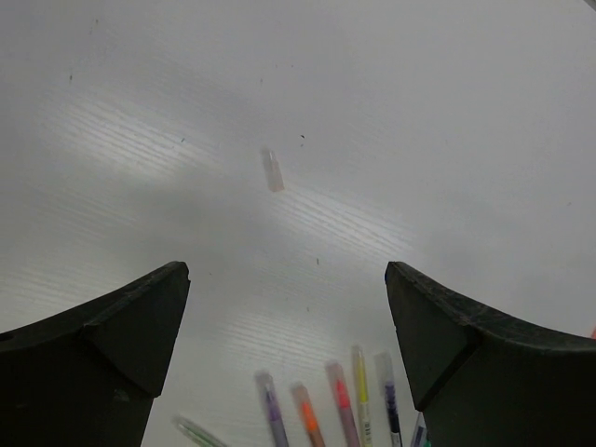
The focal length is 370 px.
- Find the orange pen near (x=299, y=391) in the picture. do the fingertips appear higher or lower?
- In the picture, the fingertips appear higher than the orange pen near (x=299, y=391).
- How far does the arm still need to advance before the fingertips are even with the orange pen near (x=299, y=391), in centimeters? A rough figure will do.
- That'd be 1cm.
